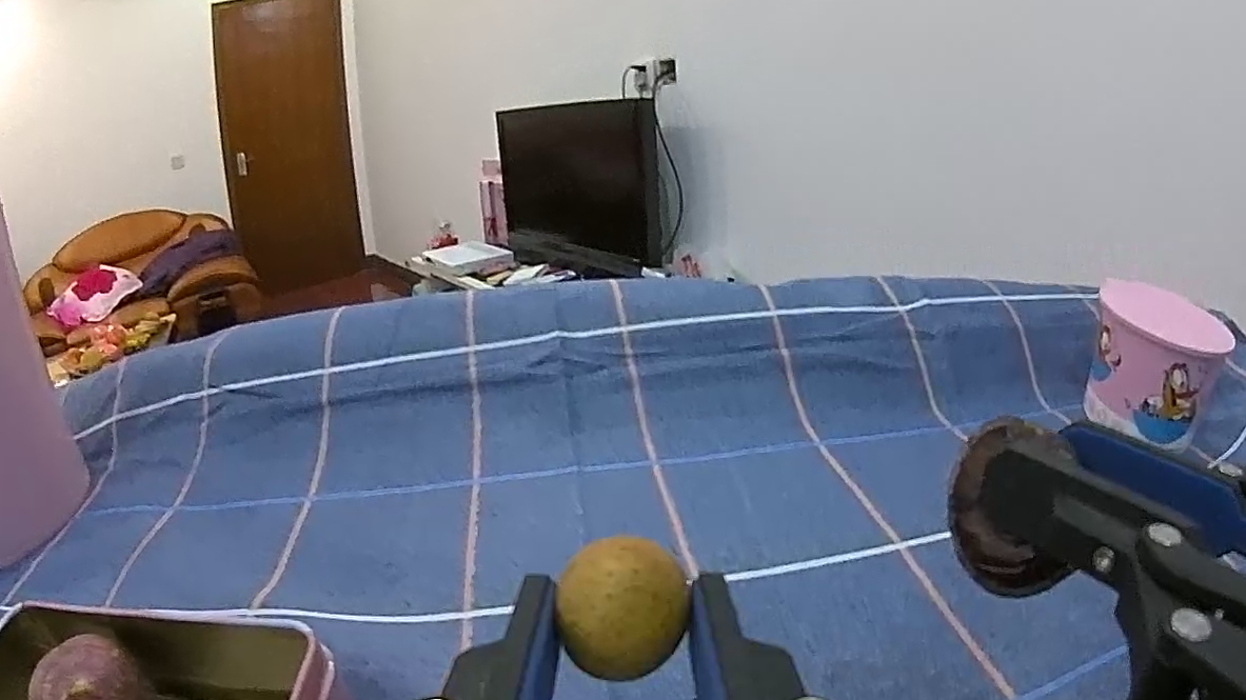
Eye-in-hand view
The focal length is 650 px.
Measure the width of the small yellow-green fruit near x=620, y=587 from the image. (Unit: millimetres) Answer in a sentence. The small yellow-green fruit near x=620, y=587 measures 23 mm across.
What distance separates the pink tin box near x=229, y=683 from the camera in millimetres? Answer in a sentence. From the viewpoint of this photo, the pink tin box near x=229, y=683 is 175 mm away.
Which sits closer to the camera, the small yellow-green fruit near x=620, y=587 or the pink cup, in this frame? Answer in a sentence. Between the small yellow-green fruit near x=620, y=587 and the pink cup, the one more in the foreground is the small yellow-green fruit.
